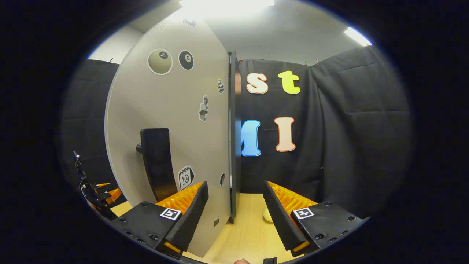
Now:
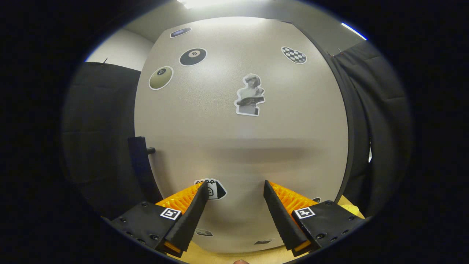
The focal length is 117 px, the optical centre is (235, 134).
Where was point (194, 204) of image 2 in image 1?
on the gripper
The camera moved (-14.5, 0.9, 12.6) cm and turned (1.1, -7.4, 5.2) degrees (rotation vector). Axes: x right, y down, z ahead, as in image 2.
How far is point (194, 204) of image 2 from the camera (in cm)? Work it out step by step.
Same point in image 1: it moves with the camera, so can't triangulate
Estimated depth ≈ 8.8 cm
